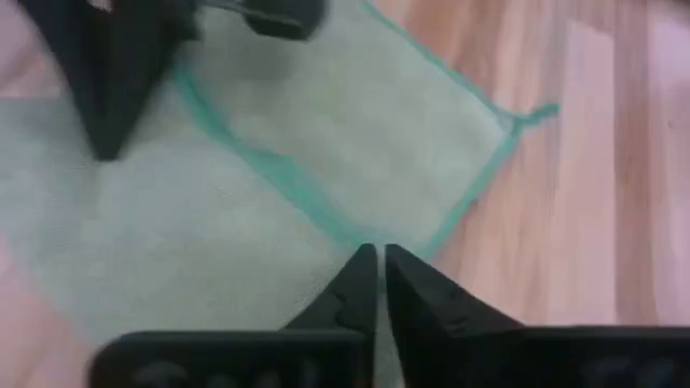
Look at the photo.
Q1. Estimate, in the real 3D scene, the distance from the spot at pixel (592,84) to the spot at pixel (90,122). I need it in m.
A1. 0.342 m

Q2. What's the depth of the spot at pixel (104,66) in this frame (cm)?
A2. 15.6 cm

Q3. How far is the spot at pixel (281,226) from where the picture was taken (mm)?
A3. 177 mm

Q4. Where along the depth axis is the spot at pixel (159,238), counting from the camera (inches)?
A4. 6.4 in

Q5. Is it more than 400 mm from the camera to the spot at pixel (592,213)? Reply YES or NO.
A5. NO

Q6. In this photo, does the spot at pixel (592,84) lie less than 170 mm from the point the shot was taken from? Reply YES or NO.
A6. NO

